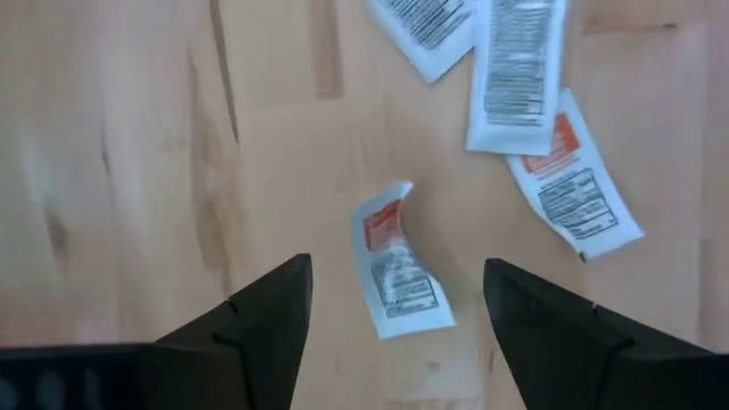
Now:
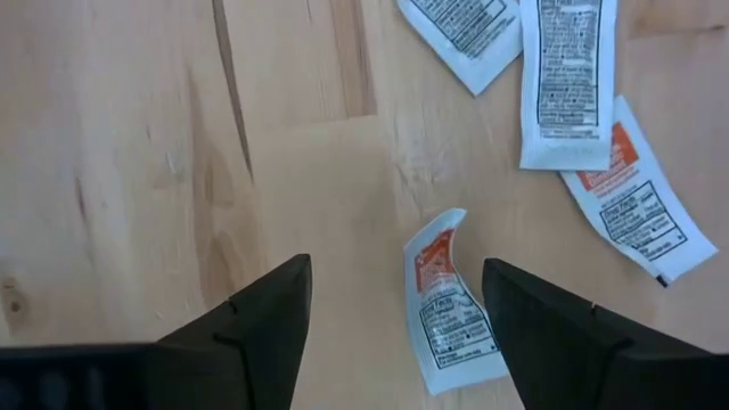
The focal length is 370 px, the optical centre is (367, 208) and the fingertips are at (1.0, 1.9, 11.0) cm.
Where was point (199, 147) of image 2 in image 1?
[197, 119]
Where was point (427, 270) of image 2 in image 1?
[377, 233]
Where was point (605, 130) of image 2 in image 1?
[549, 119]
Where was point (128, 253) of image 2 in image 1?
[140, 201]
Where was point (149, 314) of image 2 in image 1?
[157, 253]
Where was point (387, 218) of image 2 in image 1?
[347, 185]
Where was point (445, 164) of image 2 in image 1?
[400, 141]
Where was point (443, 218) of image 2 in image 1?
[392, 189]
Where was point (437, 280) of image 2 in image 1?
[389, 243]
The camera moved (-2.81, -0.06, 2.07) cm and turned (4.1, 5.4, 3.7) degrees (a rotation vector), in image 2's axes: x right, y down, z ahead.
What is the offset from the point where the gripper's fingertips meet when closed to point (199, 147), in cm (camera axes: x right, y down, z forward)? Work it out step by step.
Same point in image 1: (197, 119)
Lens distortion: small
Corrected for the turn = (197, 119) rotated by (-4.1, -5.4, -3.7) degrees = (151, 155)
Disparity in x = 151 - 199 = -48 px
Pixels from centre = 151 - 367 = -216 px
Depth = (focal length * move right - pixels from centre * move ahead) / disparity = (370 * (-2.81) - (-216) * 2.07) / (-48) = (-1039.7 - (-447.12)) / (-48) = -592.58 / (-48) = 12.3 cm
Right of the camera = (x - centre x) * depth / focal length = (199 - 367) * 12.3 / 370 = -5.6 cm
Down from the camera = (y - centre y) * depth / focal length = (147 - 208) * 12.3 / 370 = -2.0 cm
From the fingertips = (right, down, depth) - fingertips = (-5.6, -2.0, 12.3) - (1.0, 1.9, 11.0) = (-6.6, -3.9, 1.3) cm
Between the fingers? no
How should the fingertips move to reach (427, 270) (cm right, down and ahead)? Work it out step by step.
Same point in image 1: (377, 233)
Lens distortion: small
Corrected for the turn = (377, 233) rotated by (-4.1, -5.4, -3.7) degrees = (345, 260)
Disparity in x = 345 - 427 = -82 px
Pixels from centre = 345 - 367 = -22 px
Depth = (focal length * move right - pixels from centre * move ahead) / disparity = (370 * (-2.81) - (-22) * 2.07) / (-82) = (-1039.7 - (-45.54)) / (-82) = -994.16 / (-82) = 12.1 cm
Right of the camera = (x - centre x) * depth / focal length = (427 - 367) * 12.1 / 370 = 2.0 cm
Down from the camera = (y - centre y) * depth / focal length = (270 - 208) * 12.1 / 370 = 2.0 cm
From the fingertips = (right, down, depth) - fingertips = (2.0, 2.0, 12.1) - (1.0, 1.9, 11.0) = (1.0, 0.1, 1.1) cm
Between the fingers? maybe
